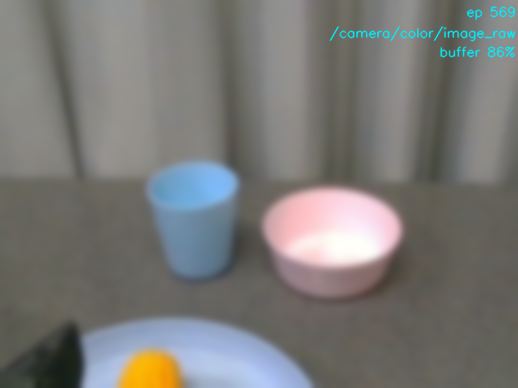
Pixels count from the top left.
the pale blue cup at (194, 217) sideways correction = Left by 78 millimetres
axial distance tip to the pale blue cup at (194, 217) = 364 millimetres
